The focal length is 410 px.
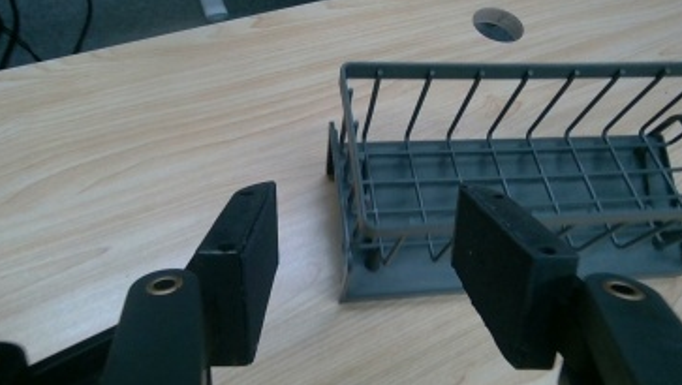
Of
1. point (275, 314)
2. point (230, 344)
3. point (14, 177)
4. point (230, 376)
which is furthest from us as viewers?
point (14, 177)

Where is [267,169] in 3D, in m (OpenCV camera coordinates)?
(-0.052, -0.016, 0.288)

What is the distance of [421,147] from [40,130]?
26.9cm

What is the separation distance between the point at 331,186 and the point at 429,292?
96mm

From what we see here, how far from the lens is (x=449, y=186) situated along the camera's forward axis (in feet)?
0.864

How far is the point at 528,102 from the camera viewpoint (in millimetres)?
349

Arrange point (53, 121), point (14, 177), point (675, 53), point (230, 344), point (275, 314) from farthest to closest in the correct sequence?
point (675, 53)
point (53, 121)
point (14, 177)
point (275, 314)
point (230, 344)

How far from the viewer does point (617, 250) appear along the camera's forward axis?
0.269m

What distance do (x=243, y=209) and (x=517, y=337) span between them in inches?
2.38

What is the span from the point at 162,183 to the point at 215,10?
118.3 cm

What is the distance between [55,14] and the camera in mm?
1225

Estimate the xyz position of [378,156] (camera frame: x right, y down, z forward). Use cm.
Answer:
(2.4, -2.3, 26.2)

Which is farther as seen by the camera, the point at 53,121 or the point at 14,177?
the point at 53,121

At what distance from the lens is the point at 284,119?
0.312 metres

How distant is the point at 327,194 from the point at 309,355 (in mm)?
106

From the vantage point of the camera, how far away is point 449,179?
0.263 meters

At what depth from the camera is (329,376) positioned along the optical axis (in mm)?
226

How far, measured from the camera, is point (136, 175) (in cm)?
27.4

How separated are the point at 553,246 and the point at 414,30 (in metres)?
0.346

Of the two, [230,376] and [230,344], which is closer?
[230,344]

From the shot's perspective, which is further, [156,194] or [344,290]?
[156,194]

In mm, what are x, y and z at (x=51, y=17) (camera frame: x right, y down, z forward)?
(-894, -539, 1217)

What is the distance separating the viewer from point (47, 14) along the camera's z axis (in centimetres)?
122.1
